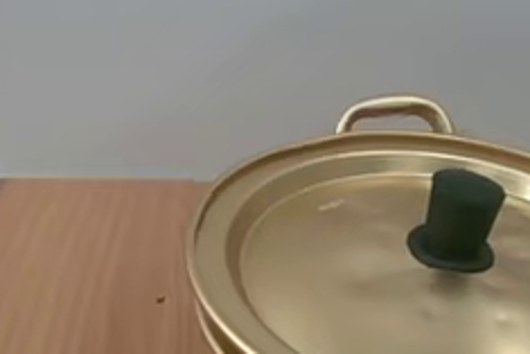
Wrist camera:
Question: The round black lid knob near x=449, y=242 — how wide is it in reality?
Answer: Around 0.020 metres

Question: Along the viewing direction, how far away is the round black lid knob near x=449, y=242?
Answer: Around 0.267 metres

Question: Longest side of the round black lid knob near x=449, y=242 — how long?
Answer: Around 0.031 metres

